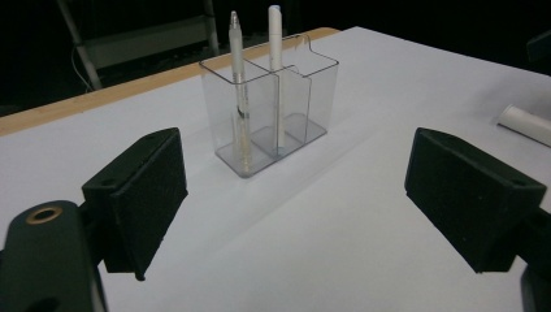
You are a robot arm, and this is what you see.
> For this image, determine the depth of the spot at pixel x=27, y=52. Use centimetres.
Roughly 136.6 cm from the viewpoint.
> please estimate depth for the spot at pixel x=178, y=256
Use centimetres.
21.6 cm from the camera.
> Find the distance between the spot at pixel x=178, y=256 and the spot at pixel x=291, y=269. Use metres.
Roughly 0.087 m.
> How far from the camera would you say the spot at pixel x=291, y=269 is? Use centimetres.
Roughly 20.8 cm from the viewpoint.
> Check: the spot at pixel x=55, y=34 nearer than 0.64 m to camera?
no
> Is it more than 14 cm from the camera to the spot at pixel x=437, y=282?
yes
